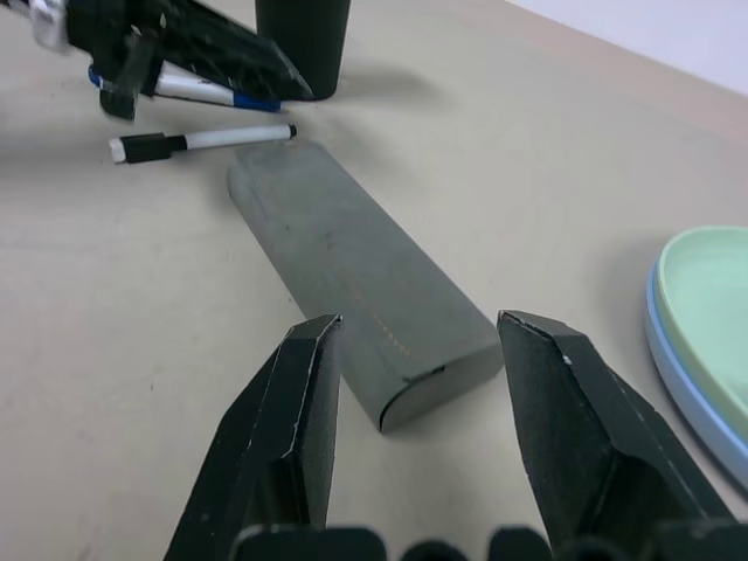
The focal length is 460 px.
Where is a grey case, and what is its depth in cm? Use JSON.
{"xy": [351, 286], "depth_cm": 17.7}
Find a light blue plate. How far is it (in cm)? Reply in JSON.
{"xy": [672, 373], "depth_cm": 17.2}
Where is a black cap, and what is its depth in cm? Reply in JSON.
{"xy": [147, 147], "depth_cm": 25.2}
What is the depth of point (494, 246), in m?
0.240
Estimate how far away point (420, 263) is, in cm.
19.3
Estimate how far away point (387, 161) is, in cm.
29.1
